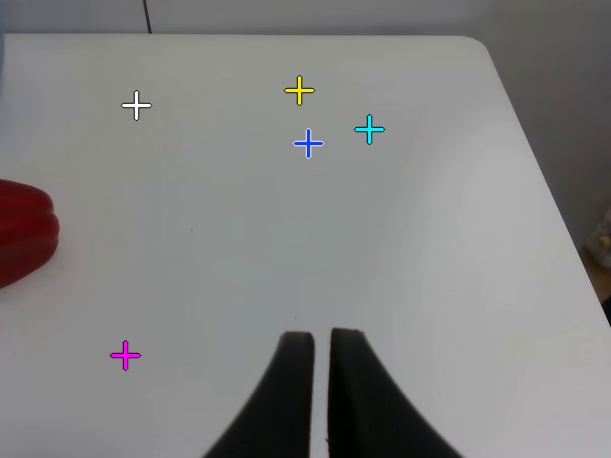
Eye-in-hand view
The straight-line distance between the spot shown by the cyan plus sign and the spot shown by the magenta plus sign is 324mm.
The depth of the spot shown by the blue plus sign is 567mm.
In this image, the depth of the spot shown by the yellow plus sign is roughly 622mm.
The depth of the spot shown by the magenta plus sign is 411mm.
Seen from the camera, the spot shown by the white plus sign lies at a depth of 592mm.
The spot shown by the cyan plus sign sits 585mm from the camera.
